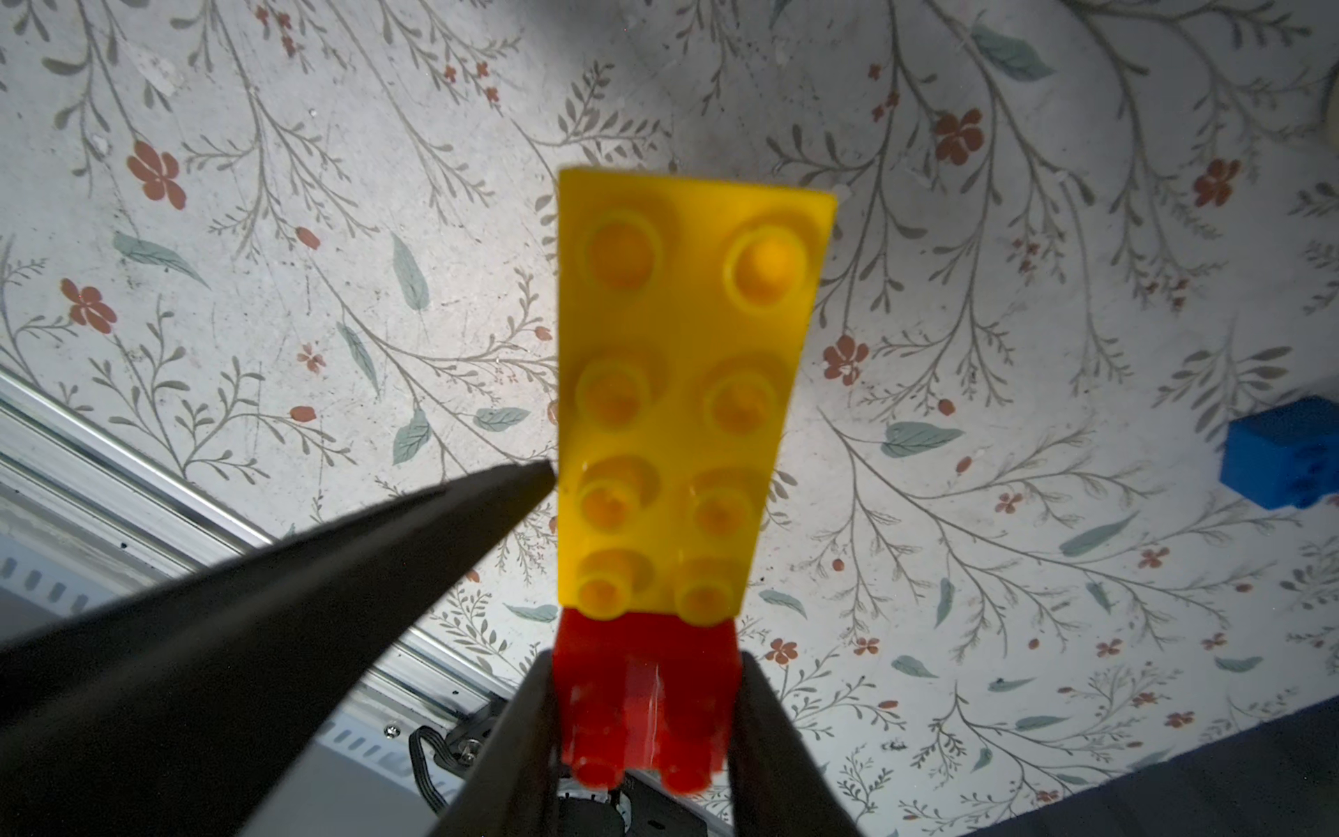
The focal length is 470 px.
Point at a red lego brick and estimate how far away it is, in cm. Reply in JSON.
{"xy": [644, 672], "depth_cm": 7.9}
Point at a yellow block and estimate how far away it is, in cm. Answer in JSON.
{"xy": [690, 263], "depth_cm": 5.6}
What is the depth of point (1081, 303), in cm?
17.6
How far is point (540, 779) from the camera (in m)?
0.072
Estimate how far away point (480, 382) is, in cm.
19.1
